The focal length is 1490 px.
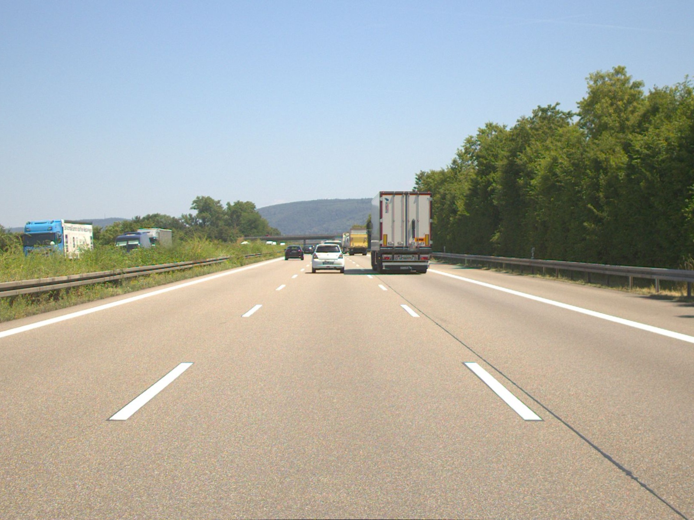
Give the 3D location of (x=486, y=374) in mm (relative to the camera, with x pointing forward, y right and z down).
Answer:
(17083, 1601, 1311)

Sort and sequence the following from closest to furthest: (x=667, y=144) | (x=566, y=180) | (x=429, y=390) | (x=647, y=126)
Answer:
(x=429, y=390)
(x=667, y=144)
(x=647, y=126)
(x=566, y=180)

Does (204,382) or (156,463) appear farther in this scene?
(204,382)

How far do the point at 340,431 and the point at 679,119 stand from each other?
45.2 metres

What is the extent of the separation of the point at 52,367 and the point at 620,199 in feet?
160

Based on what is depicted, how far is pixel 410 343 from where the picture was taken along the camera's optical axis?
22323 mm

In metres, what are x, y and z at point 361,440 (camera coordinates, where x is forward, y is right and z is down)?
(11.44, 0.11, 1.38)

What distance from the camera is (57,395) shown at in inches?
582

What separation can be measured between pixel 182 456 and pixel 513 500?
277 centimetres

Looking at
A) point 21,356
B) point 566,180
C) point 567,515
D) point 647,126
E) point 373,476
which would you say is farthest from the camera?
point 566,180

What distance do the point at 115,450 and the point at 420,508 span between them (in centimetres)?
315

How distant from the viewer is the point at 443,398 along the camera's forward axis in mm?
14532

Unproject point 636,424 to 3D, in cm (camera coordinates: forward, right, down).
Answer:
(1254, 244, 138)

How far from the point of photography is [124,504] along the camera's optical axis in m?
8.69

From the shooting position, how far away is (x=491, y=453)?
10711 mm

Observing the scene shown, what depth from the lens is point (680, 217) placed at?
172 feet

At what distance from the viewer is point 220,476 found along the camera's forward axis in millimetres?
9691

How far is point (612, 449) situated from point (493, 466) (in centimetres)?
118

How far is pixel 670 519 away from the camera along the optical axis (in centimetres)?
825

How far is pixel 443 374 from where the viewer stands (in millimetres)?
17244

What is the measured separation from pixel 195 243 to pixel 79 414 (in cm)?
5984

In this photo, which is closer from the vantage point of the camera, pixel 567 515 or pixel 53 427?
pixel 567 515

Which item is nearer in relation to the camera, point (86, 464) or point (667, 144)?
point (86, 464)
